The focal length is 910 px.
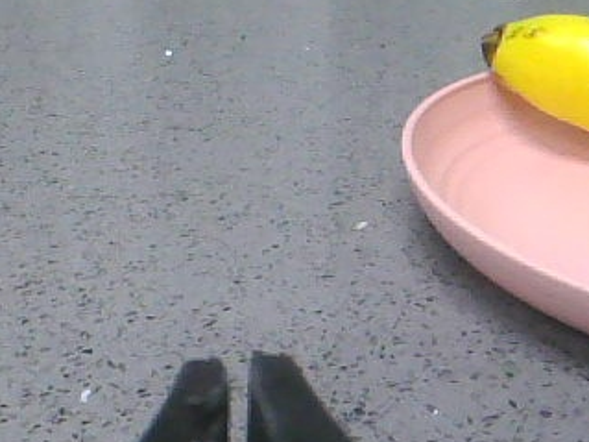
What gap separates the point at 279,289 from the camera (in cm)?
27.4

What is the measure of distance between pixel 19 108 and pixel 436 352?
9.22 inches

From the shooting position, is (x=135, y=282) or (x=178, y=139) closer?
(x=135, y=282)

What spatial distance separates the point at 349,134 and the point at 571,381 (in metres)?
0.168

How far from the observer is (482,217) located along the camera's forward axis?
1.018 ft

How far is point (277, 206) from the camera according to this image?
32.2 cm

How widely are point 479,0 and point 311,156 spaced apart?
0.263 meters

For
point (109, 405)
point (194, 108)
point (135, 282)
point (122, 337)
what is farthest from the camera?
point (194, 108)

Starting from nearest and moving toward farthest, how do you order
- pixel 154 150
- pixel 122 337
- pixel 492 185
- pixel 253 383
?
pixel 253 383 < pixel 122 337 < pixel 492 185 < pixel 154 150

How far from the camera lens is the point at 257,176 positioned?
0.343 m

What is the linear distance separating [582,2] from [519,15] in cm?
5.4

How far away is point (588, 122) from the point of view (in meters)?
0.336

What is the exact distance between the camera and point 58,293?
0.882 ft

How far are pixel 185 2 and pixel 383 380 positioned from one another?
374 mm

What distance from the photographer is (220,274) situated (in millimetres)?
280

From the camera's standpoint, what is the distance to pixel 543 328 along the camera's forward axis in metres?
0.262

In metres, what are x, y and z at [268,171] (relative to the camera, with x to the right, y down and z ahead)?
(-0.010, -0.019, 0.348)

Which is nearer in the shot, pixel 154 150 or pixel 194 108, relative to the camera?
pixel 154 150

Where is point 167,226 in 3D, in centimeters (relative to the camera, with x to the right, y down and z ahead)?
(-4.3, 0.2, 30.6)

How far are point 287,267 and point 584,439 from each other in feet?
0.333

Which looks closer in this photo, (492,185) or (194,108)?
(492,185)

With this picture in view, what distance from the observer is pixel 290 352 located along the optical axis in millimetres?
247

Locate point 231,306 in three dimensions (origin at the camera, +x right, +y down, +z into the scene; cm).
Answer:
(-1.8, 2.5, 26.6)
